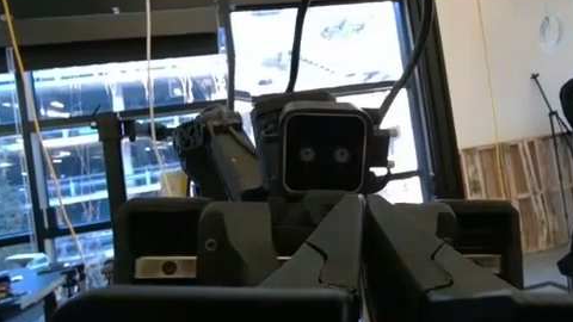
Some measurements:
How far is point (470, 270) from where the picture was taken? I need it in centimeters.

I'd estimate 6 centimeters.

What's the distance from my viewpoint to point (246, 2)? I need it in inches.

121 inches from the camera.

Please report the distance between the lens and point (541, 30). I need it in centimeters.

Its depth is about 325 centimeters.

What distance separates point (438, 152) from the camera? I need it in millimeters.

That's 574 millimeters.

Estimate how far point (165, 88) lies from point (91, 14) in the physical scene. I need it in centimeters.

72 centimeters or so.

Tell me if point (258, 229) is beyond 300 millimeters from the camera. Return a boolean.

False

